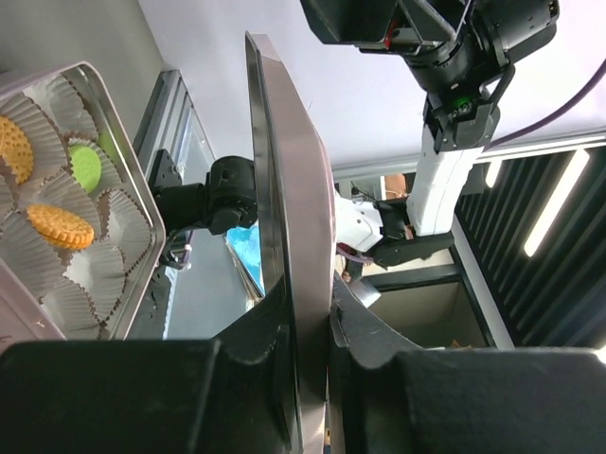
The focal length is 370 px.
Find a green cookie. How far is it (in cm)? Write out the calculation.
Pixel: (85, 160)
Endpoints: (83, 145), (90, 192)
Apparent size = sqrt((90 - 83)^2 + (192 - 145)^2) = 48 px
Real size ≈ 4.3 cm
Distance from the camera = focal length * real size / apparent size = 370 * 4.3 / 48 = 33.1 cm
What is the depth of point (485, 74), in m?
0.34
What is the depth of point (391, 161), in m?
0.87
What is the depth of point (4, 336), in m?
0.21
